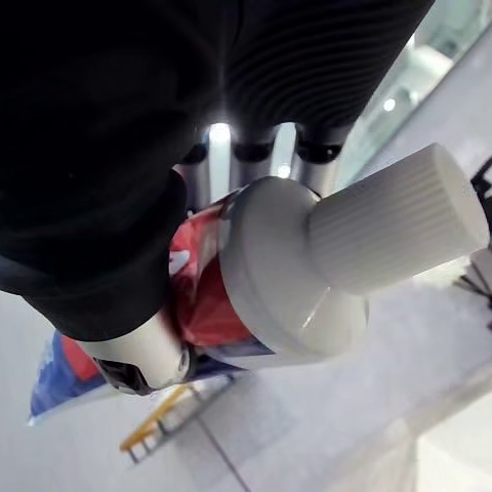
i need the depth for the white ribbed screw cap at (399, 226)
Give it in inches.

Approximately 2.9 inches.

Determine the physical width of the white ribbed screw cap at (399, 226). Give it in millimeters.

I'd say 29 millimeters.

